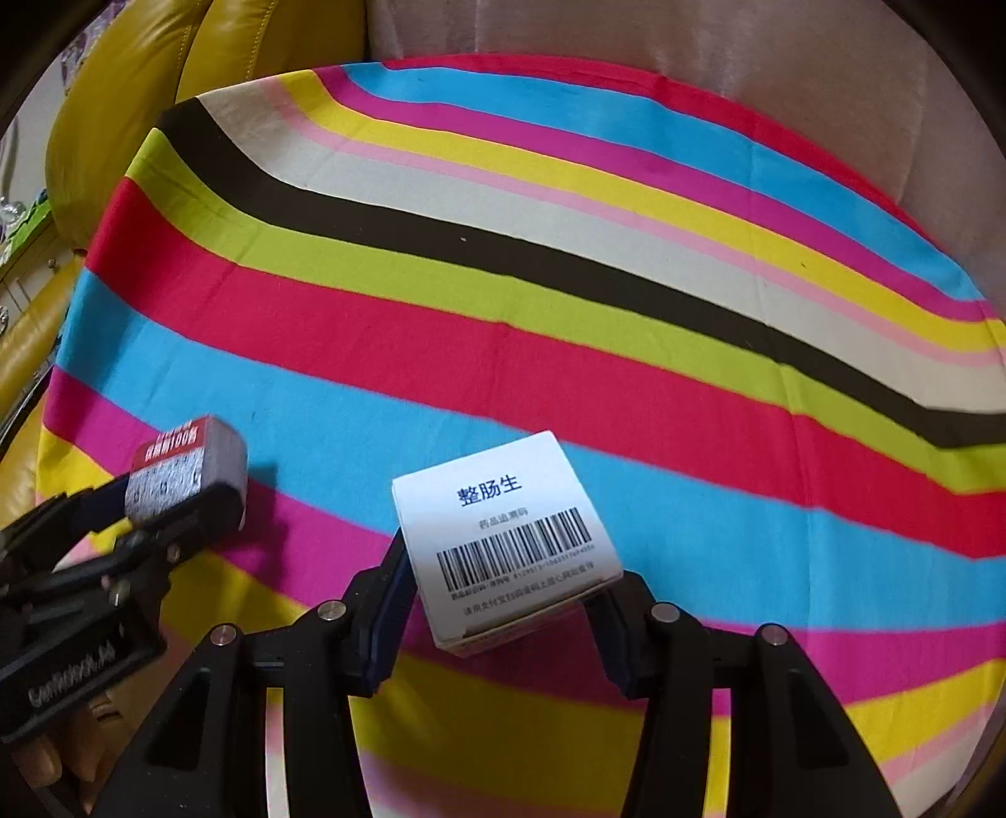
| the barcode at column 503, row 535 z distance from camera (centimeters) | 8.6 |
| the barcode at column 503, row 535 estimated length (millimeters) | 34 |
